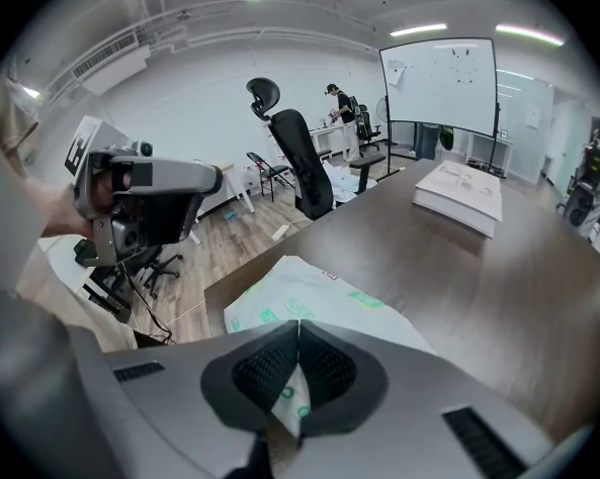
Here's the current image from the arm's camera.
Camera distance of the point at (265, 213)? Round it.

about 2.1 m

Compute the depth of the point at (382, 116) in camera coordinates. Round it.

about 3.4 m

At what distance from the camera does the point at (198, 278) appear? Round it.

about 1.4 m

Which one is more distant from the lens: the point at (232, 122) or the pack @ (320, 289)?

the point at (232, 122)

